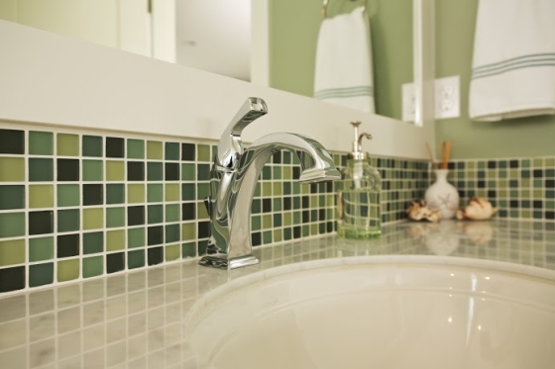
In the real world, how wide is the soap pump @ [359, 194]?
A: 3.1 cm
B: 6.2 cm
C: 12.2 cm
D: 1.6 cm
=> B
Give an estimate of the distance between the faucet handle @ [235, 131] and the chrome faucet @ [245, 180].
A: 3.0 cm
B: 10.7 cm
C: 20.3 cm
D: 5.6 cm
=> D
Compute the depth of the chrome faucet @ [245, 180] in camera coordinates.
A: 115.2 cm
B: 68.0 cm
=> B
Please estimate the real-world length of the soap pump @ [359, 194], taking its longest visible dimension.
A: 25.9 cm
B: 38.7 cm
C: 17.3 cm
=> C
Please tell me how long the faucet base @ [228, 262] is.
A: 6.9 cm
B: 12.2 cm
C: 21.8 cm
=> A
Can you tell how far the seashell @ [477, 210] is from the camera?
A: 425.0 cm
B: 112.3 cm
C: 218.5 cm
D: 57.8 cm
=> B
